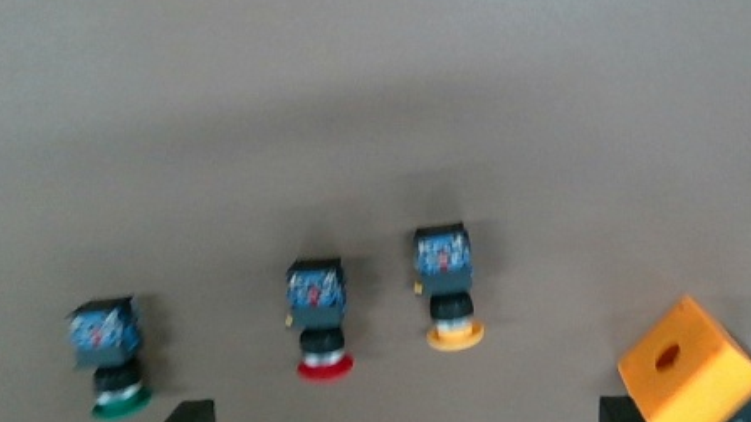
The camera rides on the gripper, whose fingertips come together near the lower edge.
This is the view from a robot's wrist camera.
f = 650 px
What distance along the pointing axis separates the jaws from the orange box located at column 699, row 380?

20.9 cm.

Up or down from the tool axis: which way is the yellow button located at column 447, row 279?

Down.

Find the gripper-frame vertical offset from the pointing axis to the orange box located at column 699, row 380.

Down 8.9 cm.

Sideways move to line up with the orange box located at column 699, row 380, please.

Right 16.0 cm.

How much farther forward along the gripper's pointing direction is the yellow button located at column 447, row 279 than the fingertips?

25.6 cm.

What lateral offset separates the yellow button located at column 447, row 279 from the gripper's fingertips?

Right 1.1 cm.

